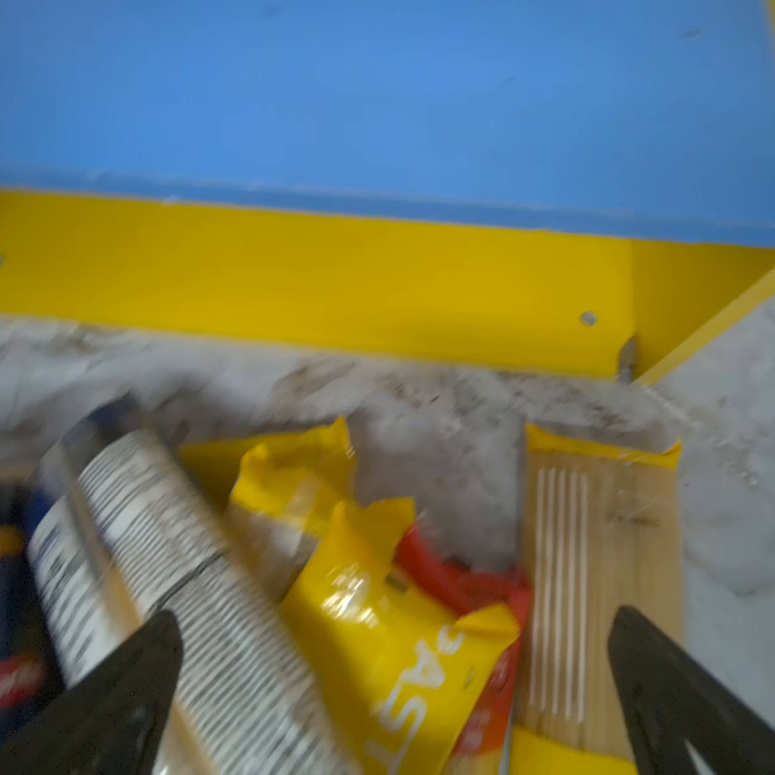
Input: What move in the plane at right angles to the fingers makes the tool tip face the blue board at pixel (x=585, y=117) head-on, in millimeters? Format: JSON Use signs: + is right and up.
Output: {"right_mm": 76, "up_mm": 98}
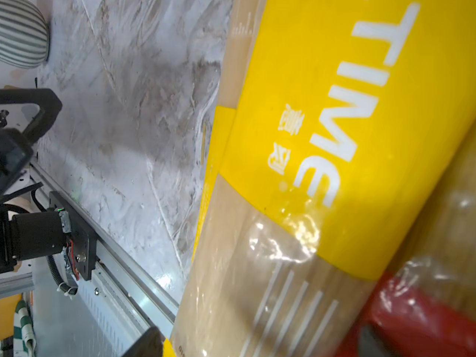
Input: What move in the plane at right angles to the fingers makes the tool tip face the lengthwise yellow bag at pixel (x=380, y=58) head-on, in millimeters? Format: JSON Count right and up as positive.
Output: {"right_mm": 34, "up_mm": 88}
